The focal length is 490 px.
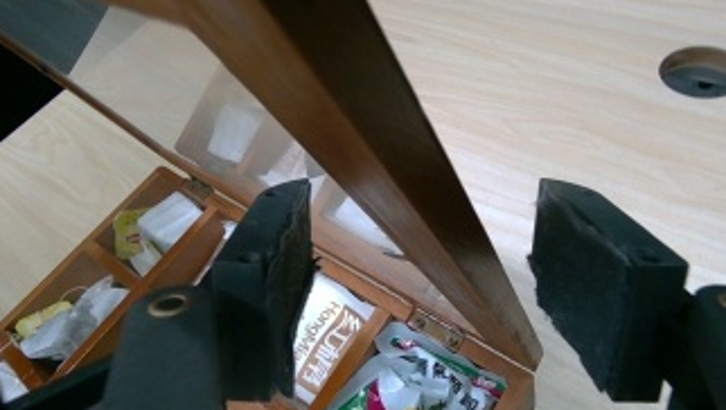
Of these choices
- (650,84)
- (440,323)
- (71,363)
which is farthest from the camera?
(650,84)

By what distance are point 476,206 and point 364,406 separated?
0.139 meters

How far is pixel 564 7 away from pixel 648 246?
1.189ft

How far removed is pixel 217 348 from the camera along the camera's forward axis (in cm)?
6.0

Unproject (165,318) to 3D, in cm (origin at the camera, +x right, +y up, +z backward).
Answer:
(-2.5, -1.5, -6.5)

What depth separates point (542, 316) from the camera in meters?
0.249

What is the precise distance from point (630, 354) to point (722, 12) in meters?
0.364

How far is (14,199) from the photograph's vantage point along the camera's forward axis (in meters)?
0.438

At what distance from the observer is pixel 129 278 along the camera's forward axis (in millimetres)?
275

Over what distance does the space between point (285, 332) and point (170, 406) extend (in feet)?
0.093

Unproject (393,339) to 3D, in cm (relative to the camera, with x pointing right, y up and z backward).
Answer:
(1.4, -5.9, -21.9)

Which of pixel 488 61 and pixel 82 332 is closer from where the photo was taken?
pixel 82 332

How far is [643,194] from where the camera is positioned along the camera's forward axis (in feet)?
0.881

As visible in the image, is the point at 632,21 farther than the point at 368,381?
Yes

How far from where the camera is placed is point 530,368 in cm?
19.2

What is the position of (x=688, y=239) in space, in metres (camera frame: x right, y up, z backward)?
(0.169, -0.018, -0.247)

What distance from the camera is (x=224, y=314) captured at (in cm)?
7.3

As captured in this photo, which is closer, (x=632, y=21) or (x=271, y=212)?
(x=271, y=212)

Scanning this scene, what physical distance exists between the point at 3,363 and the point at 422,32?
1.187ft

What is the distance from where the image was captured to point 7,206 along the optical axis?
43.5 cm

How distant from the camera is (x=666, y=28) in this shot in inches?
13.06

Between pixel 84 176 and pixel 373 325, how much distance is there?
13.02 inches

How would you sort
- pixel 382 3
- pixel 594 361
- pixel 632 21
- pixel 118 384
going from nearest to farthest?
pixel 118 384 < pixel 594 361 < pixel 632 21 < pixel 382 3
